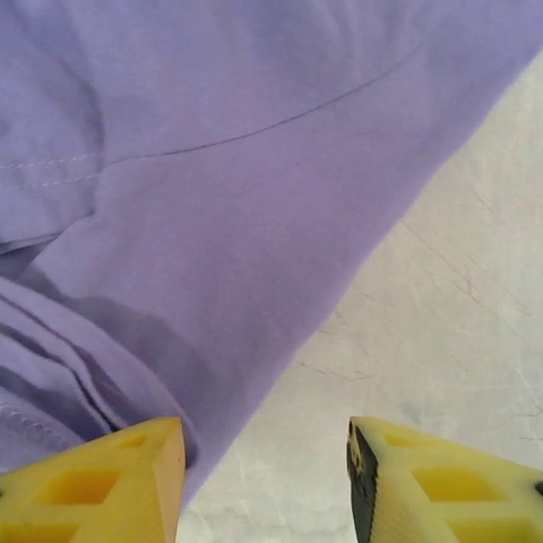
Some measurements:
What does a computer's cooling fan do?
It moves air over the hot parts to keep them from overheating.

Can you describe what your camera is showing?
A piece of purple fabric with seams and folds lies on a pale, scuffed surface, with two yellow gripper fingers at the bottom of the view.

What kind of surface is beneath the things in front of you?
A pale, scratched flat surface

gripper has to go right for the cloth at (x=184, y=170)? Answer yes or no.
no

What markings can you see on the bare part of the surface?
Thin scratches, some of them reddish

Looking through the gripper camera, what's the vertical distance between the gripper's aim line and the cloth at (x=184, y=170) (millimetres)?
up 38 millimetres

